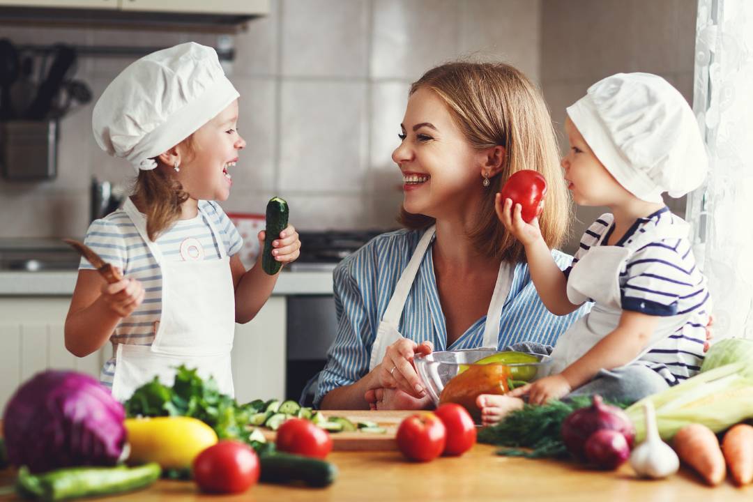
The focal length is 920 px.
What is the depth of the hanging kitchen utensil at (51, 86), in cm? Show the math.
Edges: (69, 46), (35, 119)
Real size ~ 27.0 cm
Apparent size = sqrt((69 - 35)**2 + (119 - 46)**2) = 81 px
Depth = focal length * real size / apparent size = 920 * 27.0 / 81 = 306.7 cm
